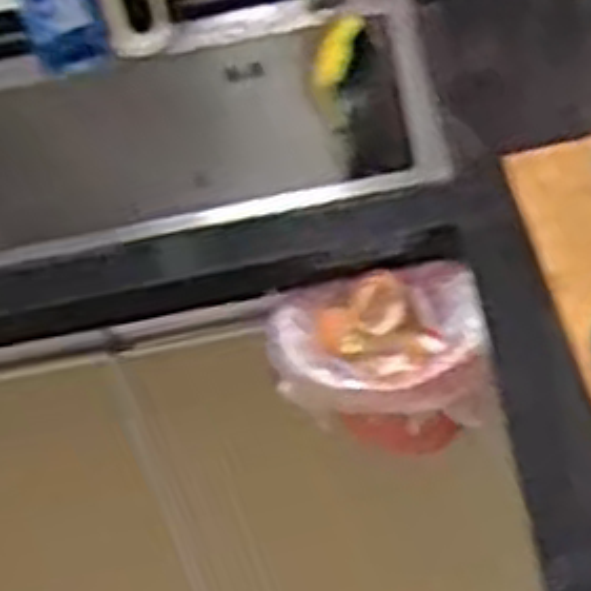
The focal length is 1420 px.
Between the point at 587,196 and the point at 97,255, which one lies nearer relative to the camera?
the point at 587,196

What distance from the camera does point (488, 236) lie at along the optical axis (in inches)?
43.13

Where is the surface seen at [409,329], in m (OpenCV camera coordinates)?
(0.089, 0.026, 1.114)

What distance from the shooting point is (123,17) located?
147.1cm

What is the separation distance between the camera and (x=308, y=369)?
1111mm

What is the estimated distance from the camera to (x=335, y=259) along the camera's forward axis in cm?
114.5

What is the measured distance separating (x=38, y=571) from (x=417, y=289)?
64.3cm

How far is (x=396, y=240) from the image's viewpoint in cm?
112.4

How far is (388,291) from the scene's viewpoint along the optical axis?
3.683 ft

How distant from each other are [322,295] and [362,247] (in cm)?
5.2

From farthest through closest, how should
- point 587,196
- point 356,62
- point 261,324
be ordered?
point 356,62
point 261,324
point 587,196

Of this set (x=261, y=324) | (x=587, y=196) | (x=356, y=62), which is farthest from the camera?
(x=356, y=62)

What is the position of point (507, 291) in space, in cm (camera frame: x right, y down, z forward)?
(16.3, -0.3, 108.4)

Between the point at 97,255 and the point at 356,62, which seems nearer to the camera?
the point at 97,255

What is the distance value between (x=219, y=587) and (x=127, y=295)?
0.48 meters

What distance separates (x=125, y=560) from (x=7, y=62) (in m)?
0.56

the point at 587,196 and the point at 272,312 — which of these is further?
the point at 272,312

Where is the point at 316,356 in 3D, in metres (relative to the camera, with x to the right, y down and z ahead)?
(0.017, 0.048, 1.109)

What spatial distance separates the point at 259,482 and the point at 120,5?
50.9 cm

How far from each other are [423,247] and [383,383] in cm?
11.7

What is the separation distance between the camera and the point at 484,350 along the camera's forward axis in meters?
1.08

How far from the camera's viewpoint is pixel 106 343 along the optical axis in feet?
3.93

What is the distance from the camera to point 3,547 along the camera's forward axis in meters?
1.55
